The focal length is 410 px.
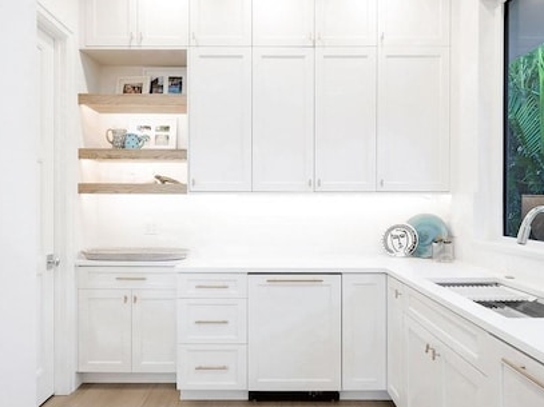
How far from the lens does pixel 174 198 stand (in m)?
3.25

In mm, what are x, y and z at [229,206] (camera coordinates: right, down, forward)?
(-339, 23, 3252)

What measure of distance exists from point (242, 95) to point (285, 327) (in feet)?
5.32

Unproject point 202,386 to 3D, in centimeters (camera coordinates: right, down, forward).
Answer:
(-45, 118, 262)

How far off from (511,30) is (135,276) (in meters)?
2.92

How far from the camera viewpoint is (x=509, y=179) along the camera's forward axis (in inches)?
101

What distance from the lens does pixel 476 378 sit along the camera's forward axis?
58.0 inches

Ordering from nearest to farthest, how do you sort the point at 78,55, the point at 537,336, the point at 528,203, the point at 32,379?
the point at 537,336
the point at 32,379
the point at 528,203
the point at 78,55

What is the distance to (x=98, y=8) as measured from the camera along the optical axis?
9.62 ft

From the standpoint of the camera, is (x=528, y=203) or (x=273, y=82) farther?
(x=273, y=82)

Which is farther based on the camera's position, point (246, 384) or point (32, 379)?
point (246, 384)

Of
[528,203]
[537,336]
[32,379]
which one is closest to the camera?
[537,336]

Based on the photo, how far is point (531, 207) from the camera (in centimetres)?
233

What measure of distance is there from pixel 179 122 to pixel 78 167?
0.81 meters

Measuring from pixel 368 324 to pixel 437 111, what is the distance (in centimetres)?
158

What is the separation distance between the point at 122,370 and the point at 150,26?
2431 mm

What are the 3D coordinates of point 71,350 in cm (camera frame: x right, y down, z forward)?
(-137, 100, 279)

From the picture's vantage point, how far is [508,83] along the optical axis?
2591 mm

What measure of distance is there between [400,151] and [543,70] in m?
0.96

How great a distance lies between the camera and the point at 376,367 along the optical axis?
2.61 m

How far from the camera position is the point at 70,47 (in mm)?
2820

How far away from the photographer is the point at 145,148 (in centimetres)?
303
